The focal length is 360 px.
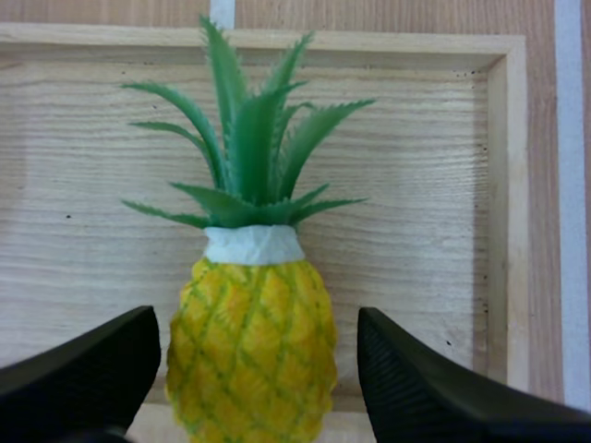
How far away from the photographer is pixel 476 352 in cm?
15.3

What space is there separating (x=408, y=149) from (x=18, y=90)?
0.18 metres

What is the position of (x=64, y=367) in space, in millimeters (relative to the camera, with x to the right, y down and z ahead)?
(-47, 29, 72)

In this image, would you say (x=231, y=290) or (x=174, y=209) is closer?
(x=231, y=290)

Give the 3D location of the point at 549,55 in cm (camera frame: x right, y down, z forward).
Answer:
(11.7, -7.9, 16.6)

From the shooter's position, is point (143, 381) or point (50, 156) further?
point (50, 156)

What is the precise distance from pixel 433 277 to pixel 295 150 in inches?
3.37

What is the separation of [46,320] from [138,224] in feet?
0.19

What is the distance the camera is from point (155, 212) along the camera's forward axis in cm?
15.7

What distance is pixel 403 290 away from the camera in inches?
6.09

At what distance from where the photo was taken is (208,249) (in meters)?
0.11

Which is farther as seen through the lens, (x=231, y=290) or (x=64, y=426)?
(x=231, y=290)

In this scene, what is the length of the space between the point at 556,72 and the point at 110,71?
205 millimetres

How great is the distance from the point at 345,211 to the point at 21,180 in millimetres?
146

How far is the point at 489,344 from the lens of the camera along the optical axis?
0.493 ft

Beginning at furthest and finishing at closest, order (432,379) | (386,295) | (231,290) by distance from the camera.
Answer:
(386,295)
(231,290)
(432,379)

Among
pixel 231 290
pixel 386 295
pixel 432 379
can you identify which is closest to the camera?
pixel 432 379

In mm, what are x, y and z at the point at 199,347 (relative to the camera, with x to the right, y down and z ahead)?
(-28, 35, 101)

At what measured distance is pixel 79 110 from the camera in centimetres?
16.1

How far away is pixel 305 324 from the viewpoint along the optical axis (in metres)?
0.10

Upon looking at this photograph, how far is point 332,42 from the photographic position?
145 mm

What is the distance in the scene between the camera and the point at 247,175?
0.347 feet

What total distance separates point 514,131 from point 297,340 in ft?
0.39
